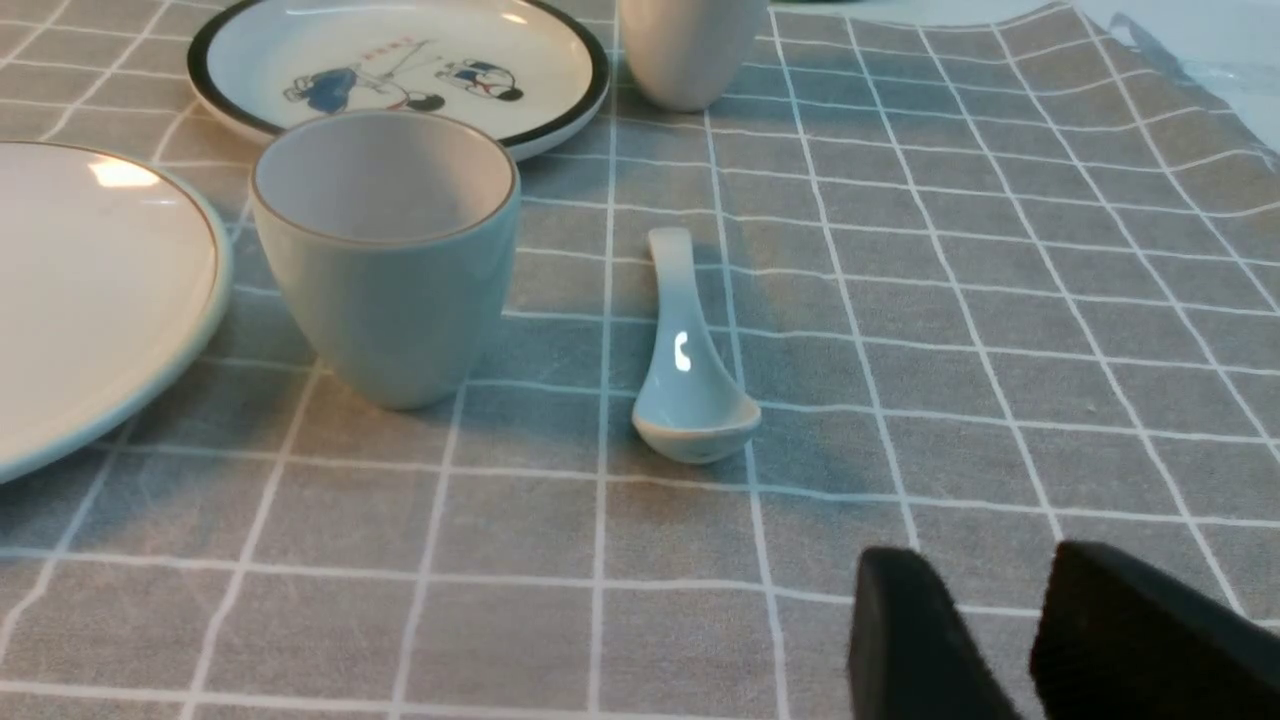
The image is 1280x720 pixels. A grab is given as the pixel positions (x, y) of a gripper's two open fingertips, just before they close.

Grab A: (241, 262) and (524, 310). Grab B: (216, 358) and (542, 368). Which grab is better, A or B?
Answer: A

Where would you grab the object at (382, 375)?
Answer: [[237, 262], [542, 244]]

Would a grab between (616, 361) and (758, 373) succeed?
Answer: Yes

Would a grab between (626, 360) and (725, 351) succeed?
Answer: Yes

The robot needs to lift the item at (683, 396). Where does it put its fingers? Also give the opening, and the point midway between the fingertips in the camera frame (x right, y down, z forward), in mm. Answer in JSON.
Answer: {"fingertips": [[626, 341], [746, 356]], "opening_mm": 44, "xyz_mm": [10, -10, 331]}

